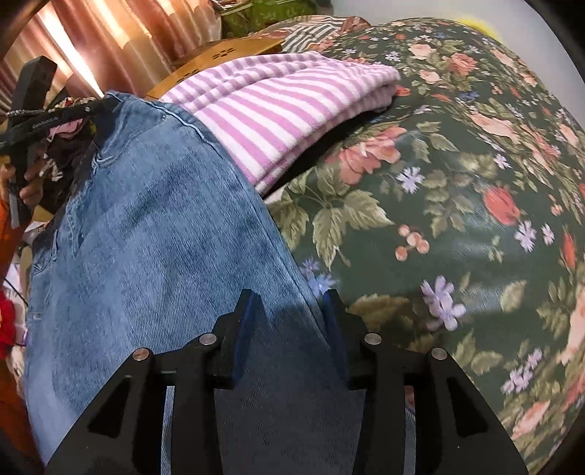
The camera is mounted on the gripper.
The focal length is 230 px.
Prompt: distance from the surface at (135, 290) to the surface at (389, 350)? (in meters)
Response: 0.122

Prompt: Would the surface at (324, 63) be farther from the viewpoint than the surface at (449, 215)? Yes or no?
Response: yes

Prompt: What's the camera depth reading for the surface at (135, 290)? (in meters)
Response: 0.101

